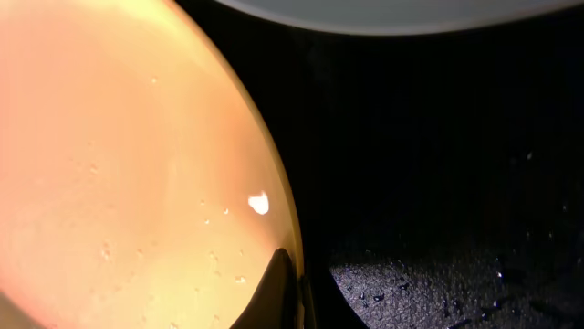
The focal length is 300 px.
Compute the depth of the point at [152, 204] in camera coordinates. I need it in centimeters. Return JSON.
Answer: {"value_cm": 11.0}
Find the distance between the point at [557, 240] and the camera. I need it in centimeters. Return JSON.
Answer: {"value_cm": 8.0}
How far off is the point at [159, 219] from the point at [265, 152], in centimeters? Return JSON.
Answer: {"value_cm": 5.2}
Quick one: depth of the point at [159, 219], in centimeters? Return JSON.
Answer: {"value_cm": 11.1}
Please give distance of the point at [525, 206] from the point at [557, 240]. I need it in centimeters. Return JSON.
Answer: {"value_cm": 1.3}
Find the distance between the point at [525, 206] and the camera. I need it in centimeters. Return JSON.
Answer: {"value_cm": 8.0}
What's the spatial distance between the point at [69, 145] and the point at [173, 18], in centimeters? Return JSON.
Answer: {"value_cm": 6.6}
